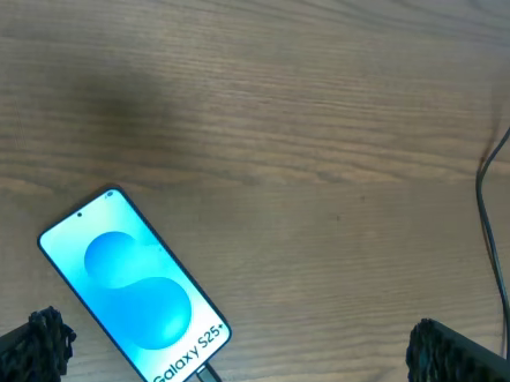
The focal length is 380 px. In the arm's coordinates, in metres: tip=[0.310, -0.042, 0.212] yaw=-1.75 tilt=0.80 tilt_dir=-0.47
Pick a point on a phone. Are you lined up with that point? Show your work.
Phone: at (155, 312)
Where the gripper would land if lowered straight down: (158, 329)
Gap right in the image ≈ -0.004 m
Gap up in the image ≈ 0.012 m
Image right, in the arm's axes = (cos(yaw), sin(yaw)) = (cos(-1.75), sin(-1.75)) = (-0.178, -0.984)
Image up, in the arm's axes = (-sin(yaw), cos(yaw)) = (0.984, -0.178)
Move = gap right * image right + gap up * image up = -0.004 * (-0.178, -0.984) + 0.012 * (0.984, -0.178) = (0.013, 0.002) m
New position = tip + move = (0.310, -0.042) + (0.013, 0.002) = (0.323, -0.040) m
Length of the move = sqrt(0.013^2 + 0.002^2) = 0.013 m
Lined up (within 0.02 m)? 0.013 < 0.02, so yes
